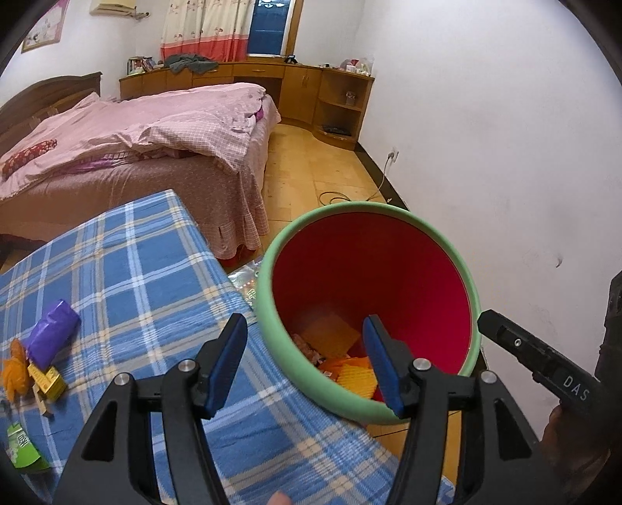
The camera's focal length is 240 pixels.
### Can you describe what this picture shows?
A bedroom seen past black gripper fingers, with small colourful items on a blue checked cloth, a round green-rimmed bin with a red inside, and a bed and wooden cabinets behind.

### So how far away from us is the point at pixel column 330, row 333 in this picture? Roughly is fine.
As far as I can tell, the point at pixel column 330, row 333 is 40 centimetres from the camera.

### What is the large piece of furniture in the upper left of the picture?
It is a bed with pink bedding.

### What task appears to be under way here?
Putting small items into a bin

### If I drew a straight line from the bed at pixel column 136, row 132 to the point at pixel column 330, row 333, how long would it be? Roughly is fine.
As the crow flies, the bed at pixel column 136, row 132 to the point at pixel column 330, row 333 is 85 centimetres.

